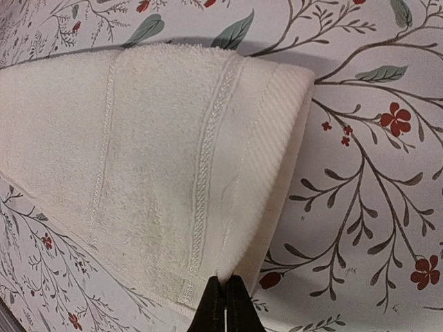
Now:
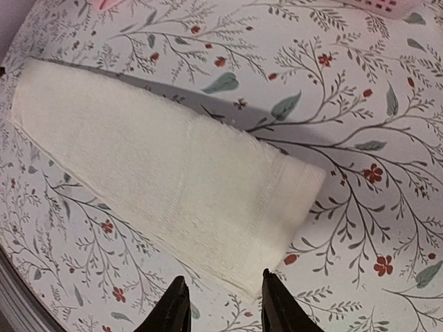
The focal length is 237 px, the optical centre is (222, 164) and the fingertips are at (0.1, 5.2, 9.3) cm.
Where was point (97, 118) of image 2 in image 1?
[26, 110]
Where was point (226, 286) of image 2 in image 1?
[184, 312]
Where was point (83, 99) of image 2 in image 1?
[14, 96]
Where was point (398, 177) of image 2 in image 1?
[436, 122]
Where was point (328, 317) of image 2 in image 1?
out of view
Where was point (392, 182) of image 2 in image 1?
[428, 132]
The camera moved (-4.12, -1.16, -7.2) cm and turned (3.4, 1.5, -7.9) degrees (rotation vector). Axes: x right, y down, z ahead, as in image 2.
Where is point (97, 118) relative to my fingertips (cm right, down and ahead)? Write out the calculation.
In image 1: (26, 110)
Lens distortion: too large to triangulate
Depth ≈ 23.9 cm
Right of the camera ≈ -14.1 cm
Down from the camera ≈ -5.2 cm
From the fingertips = (right, down, depth) - fingertips = (-14.1, -5.2, 23.9) - (0.1, 5.2, 9.3) = (-14.2, -10.4, 14.6) cm
If I closed now, would that point be between the fingertips? no
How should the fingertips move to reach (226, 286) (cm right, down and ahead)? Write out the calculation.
In image 1: (184, 312)
Lens distortion: too large to triangulate
Depth ≈ 17.9 cm
Right of the camera ≈ 0.3 cm
Down from the camera ≈ 10.2 cm
From the fingertips = (right, down, depth) - fingertips = (0.3, 10.2, 17.9) - (0.1, 5.2, 9.3) = (0.2, 5.0, 8.6) cm
If I closed now, would that point be between the fingertips? no
